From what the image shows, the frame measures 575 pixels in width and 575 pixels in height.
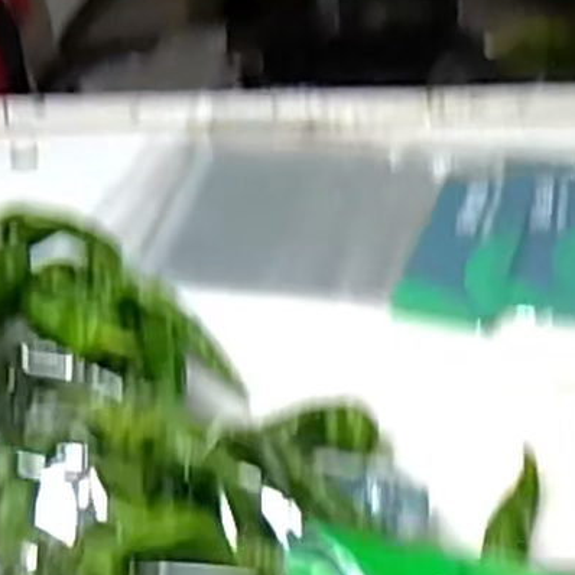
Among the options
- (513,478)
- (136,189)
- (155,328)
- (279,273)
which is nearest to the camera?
(513,478)

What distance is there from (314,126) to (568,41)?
5.271ft

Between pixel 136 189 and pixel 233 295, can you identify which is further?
pixel 136 189

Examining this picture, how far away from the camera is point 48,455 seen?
2.527 ft

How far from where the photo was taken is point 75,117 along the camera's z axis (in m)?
1.276

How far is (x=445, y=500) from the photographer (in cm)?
79.2

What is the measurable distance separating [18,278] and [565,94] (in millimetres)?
678

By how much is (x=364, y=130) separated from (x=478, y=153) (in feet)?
0.488

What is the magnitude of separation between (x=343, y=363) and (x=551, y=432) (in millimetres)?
193

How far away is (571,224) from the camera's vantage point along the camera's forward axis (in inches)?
40.38

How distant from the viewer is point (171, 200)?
114.3cm

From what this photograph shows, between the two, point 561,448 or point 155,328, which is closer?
point 561,448

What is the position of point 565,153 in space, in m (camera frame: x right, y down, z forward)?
(0.306, -0.147, 1.120)

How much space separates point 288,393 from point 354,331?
0.095m

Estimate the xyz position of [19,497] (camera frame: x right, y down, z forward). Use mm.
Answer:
(-188, 148, 769)

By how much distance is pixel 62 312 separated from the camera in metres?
0.855

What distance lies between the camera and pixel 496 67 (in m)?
2.563

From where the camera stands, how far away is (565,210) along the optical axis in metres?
1.045

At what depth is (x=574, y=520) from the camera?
76.9 centimetres

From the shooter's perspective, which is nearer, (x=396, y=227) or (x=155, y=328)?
(x=155, y=328)

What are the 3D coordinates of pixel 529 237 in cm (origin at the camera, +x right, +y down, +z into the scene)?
(24.1, -5.0, 101.9)

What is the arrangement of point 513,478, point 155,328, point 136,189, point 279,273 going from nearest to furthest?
1. point 513,478
2. point 155,328
3. point 279,273
4. point 136,189

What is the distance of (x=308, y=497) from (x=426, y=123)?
0.600 meters
